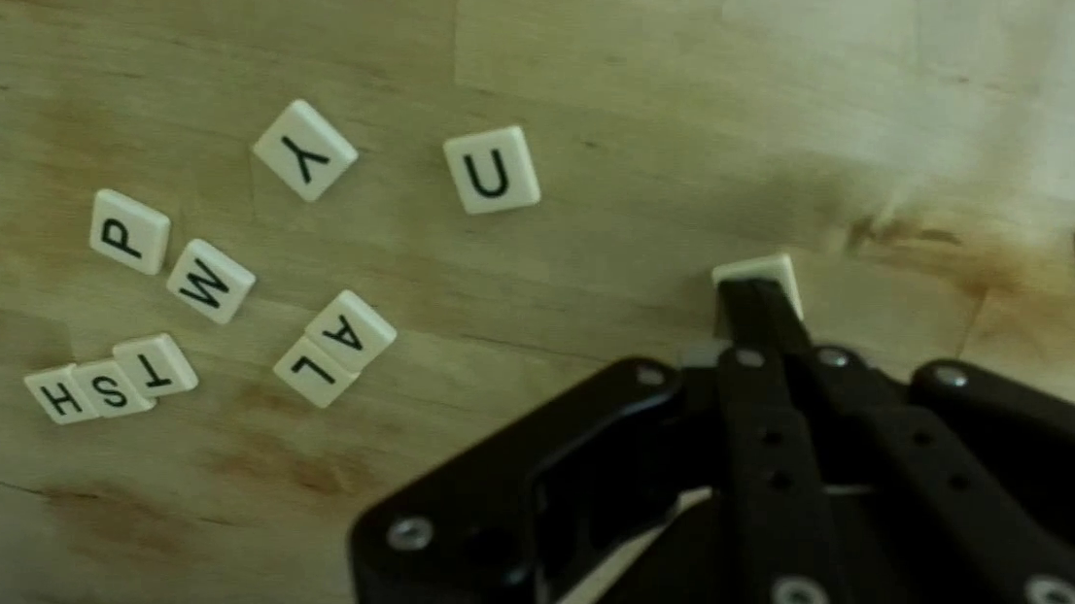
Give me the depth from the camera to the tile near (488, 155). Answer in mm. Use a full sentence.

The camera is separated from the tile near (488, 155) by 165 mm.

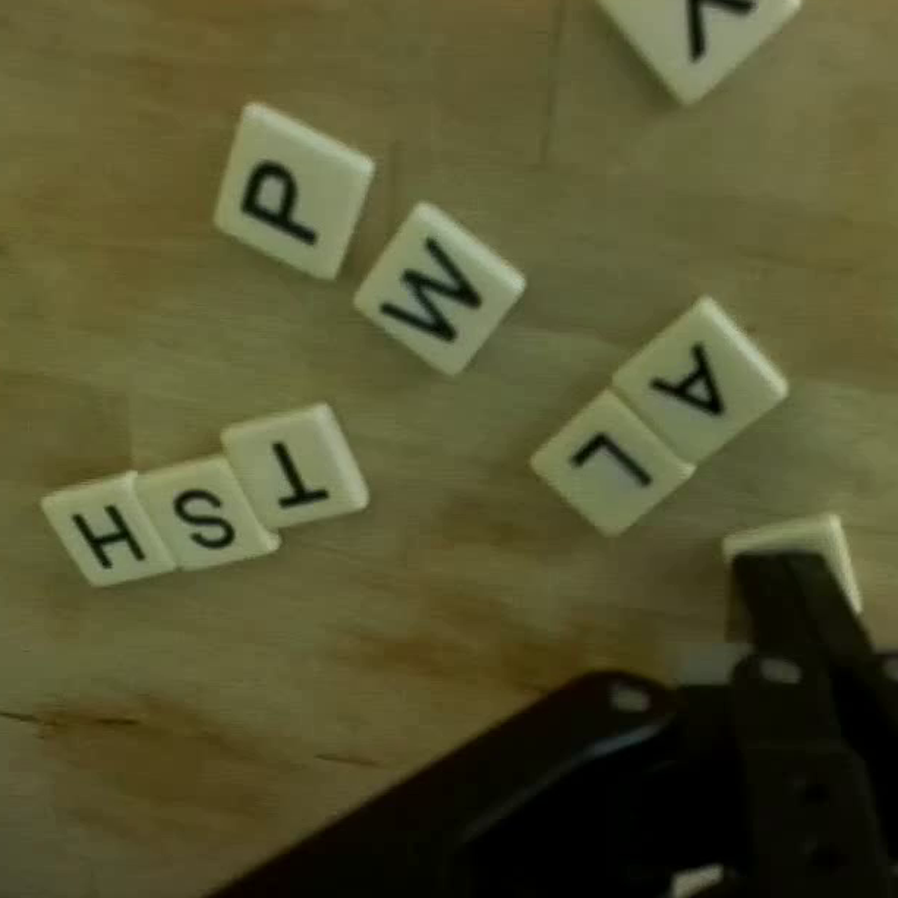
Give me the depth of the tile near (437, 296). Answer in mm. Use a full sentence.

The camera is separated from the tile near (437, 296) by 155 mm.

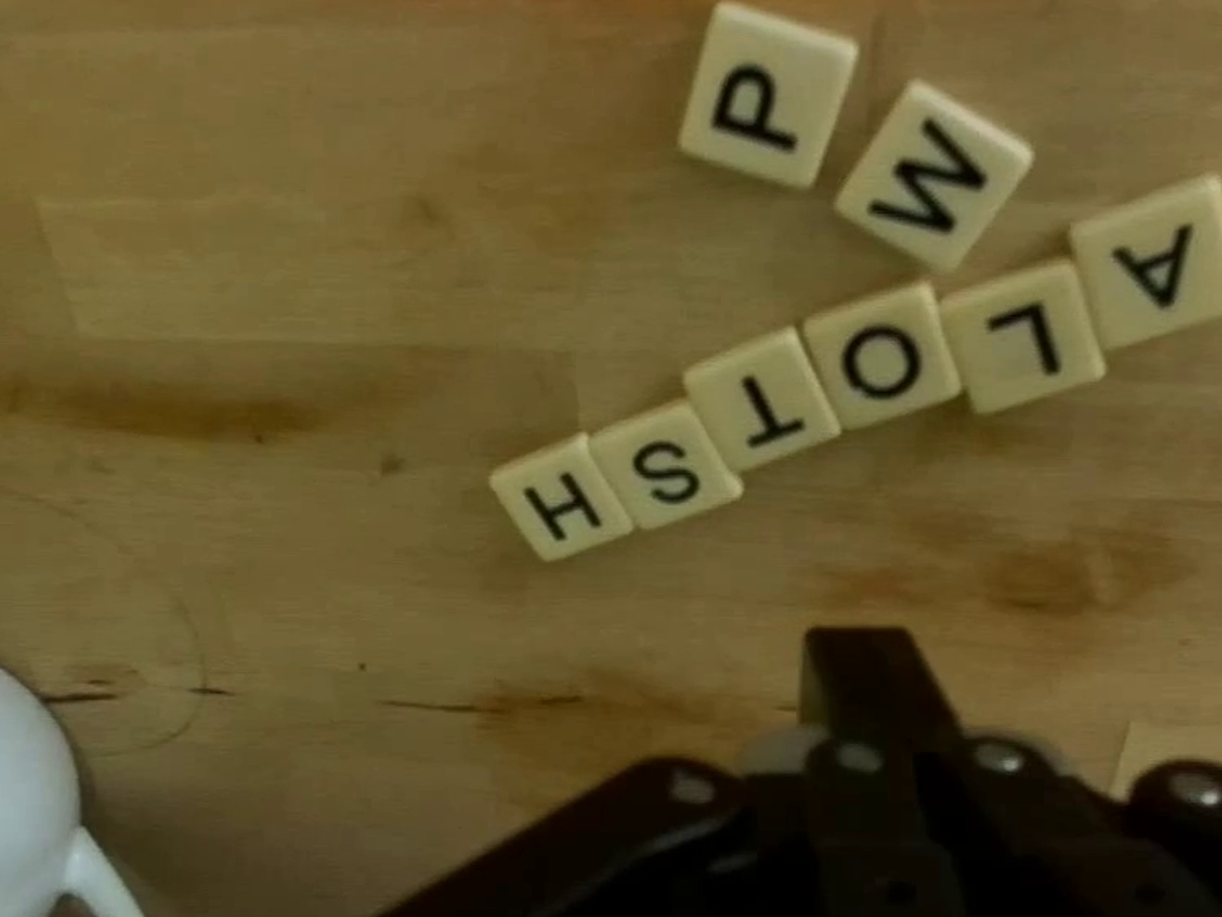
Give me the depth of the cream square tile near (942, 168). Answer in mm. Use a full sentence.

The camera is separated from the cream square tile near (942, 168) by 155 mm.

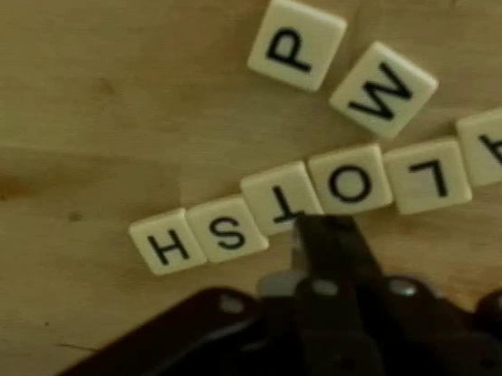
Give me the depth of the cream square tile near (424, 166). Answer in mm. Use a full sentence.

The camera is separated from the cream square tile near (424, 166) by 172 mm.

